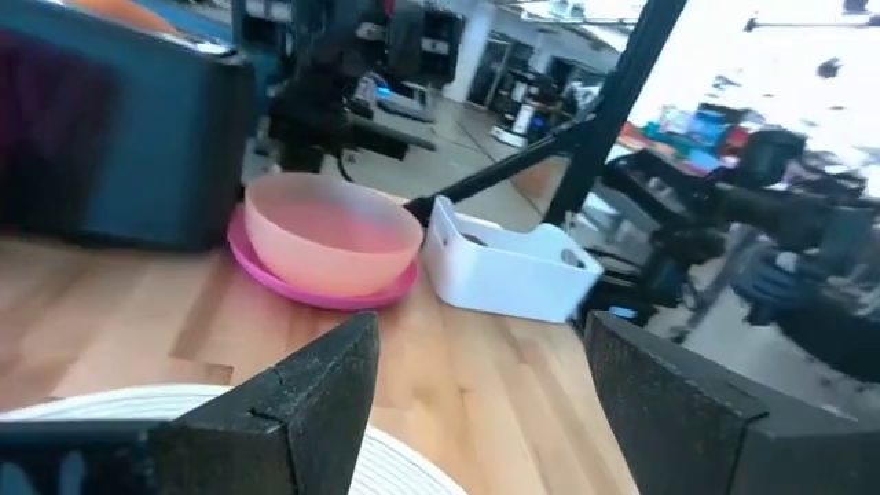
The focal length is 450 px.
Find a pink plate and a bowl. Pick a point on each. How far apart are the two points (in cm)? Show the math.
Pink plate: pixel (392, 294), depth ~ 42.7 cm
Bowl: pixel (316, 255), depth ~ 36.3 cm
Difference across the image ~ 6.7 cm
Depth difference = 42.7 - 36.3 = 6.4 cm
Distance = sqrt(difference across the image**2 + depth difference**2) = sqrt(6.7**2 + 6.4**2) = 9.3 cm
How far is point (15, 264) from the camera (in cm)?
31.8
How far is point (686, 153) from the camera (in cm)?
234.6
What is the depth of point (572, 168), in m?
0.600
